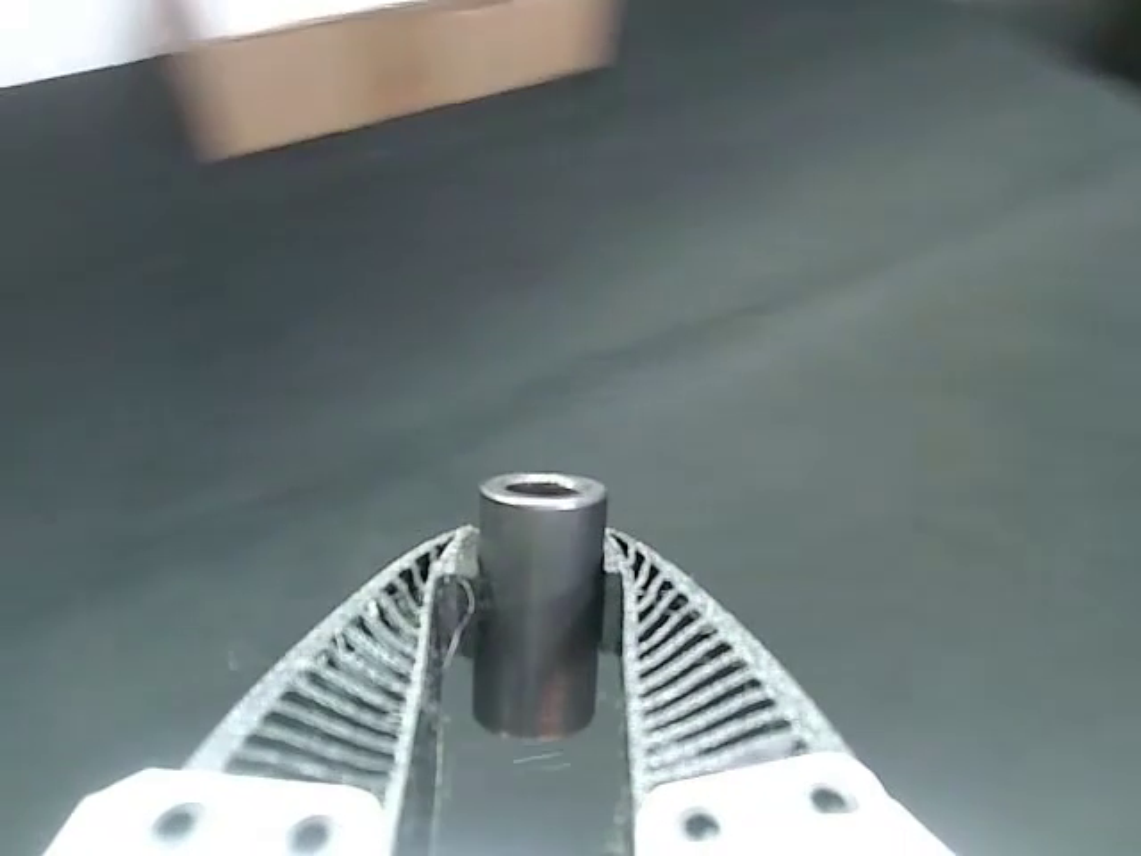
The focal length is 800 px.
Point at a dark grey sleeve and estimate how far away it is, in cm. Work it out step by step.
Pixel: (537, 598)
Edges: (532, 738), (545, 472)
Size in the image = √((545 − 532)² + (738 − 472)²) = 266 px
True size ≈ 4.1 cm
Depth = focal length × true size / size in the image = 800 × 4.1 / 266 = 12.3 cm
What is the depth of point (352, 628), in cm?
10.5
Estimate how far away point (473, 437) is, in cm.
28.1
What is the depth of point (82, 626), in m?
0.232
